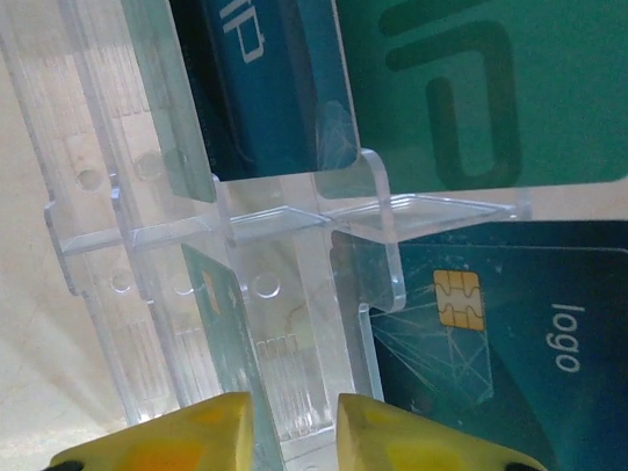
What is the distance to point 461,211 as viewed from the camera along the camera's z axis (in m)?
0.08

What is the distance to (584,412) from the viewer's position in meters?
0.07

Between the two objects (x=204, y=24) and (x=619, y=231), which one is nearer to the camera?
(x=619, y=231)

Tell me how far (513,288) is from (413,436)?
0.03m

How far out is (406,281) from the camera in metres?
0.09

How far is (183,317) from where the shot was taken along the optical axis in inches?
6.41

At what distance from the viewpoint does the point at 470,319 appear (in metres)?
0.08

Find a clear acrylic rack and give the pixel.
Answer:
(293, 223)

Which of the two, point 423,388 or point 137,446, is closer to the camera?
point 137,446

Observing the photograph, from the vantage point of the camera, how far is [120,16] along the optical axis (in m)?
0.14

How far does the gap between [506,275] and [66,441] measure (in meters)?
0.17

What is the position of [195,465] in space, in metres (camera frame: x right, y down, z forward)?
(-0.019, 0.037, 0.070)

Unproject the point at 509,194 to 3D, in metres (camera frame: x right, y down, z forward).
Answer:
(0.030, -0.006, 0.073)

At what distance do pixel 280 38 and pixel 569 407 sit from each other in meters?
0.07

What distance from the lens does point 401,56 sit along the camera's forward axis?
7.3cm

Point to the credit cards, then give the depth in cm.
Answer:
(525, 356), 7.6 cm

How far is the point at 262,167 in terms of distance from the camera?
8.8 cm

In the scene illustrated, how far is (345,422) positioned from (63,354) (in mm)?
124
